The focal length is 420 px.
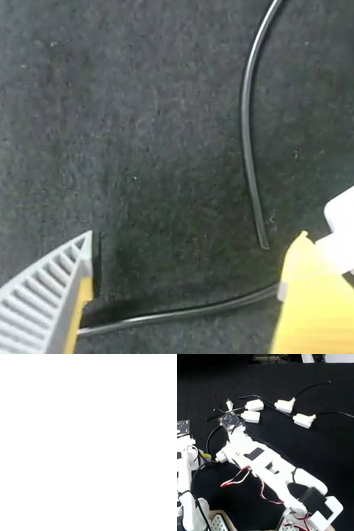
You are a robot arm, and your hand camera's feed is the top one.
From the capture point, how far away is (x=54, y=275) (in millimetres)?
105

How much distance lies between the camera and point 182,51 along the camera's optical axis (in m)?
0.134

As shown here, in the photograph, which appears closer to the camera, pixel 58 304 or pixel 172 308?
pixel 58 304

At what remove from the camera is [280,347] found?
81 mm

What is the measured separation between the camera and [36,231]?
5.41 inches

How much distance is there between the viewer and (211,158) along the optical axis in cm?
13.9

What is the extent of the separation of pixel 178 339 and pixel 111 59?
96mm

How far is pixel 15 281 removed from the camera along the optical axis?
9.8 centimetres

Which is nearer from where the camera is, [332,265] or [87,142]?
[332,265]

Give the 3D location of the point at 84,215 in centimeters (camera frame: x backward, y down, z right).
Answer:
(-13.8, 1.3, -3.0)

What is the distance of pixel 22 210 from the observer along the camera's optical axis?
136 mm

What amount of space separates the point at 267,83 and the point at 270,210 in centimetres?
4.0

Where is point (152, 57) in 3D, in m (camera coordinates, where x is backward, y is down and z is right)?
(-0.134, -0.037, -0.008)

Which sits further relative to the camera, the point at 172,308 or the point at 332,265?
the point at 172,308

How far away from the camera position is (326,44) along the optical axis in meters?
0.138

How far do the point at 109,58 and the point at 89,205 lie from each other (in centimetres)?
4.8

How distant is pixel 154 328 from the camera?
0.475 feet

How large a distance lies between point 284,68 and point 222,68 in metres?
0.019

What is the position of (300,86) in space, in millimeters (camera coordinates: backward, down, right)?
(-139, -28, 38)

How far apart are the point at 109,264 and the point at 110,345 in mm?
29

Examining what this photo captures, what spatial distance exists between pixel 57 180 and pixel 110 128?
0.025 meters
